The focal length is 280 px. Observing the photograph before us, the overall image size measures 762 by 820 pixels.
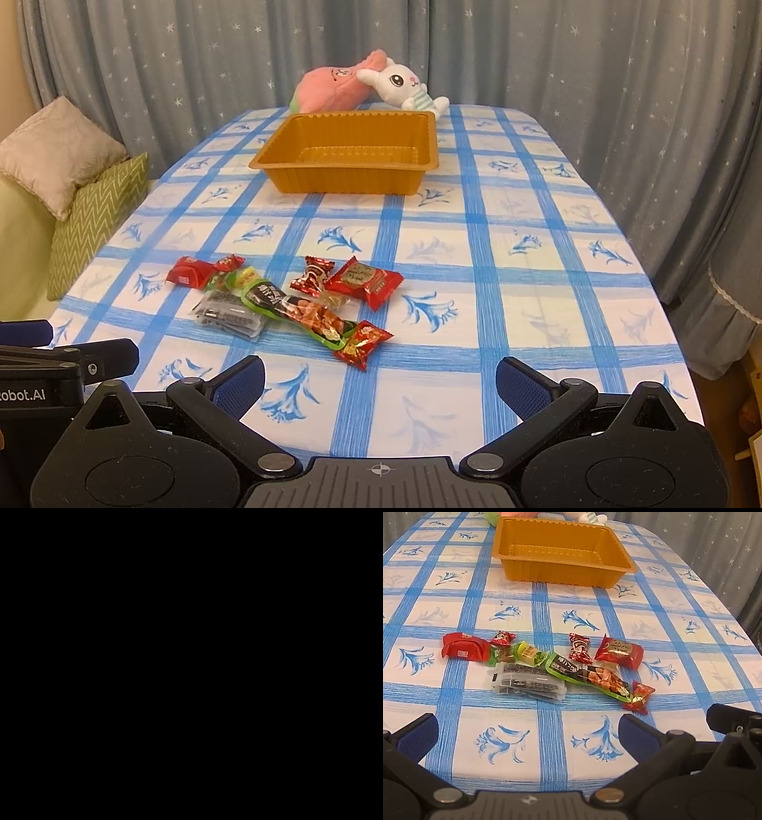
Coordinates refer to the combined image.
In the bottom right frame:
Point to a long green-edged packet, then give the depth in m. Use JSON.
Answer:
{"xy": [590, 676], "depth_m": 0.328}

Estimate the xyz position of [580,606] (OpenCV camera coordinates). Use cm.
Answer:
(1.6, -10.5, 47.7)

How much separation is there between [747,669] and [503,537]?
547mm

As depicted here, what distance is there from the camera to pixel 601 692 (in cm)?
35.0

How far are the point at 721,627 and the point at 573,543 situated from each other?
0.388m

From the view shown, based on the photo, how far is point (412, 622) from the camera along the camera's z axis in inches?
14.41

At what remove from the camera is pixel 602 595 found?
1.695 feet

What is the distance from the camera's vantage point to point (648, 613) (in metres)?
0.504

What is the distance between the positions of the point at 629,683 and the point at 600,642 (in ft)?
0.271

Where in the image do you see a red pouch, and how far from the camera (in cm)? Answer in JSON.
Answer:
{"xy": [465, 646], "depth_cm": 33.1}

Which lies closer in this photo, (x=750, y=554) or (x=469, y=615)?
(x=469, y=615)

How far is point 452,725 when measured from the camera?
274mm

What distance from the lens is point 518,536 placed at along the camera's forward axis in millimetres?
579

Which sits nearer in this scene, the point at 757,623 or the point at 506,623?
the point at 506,623

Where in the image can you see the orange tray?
(561,552)

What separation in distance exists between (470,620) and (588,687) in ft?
0.678

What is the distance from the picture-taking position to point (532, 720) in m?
0.302

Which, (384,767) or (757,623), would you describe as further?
(757,623)

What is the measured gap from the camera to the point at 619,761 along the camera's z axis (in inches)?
11.33

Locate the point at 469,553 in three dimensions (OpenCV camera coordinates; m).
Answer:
(-0.222, -0.249, 0.544)
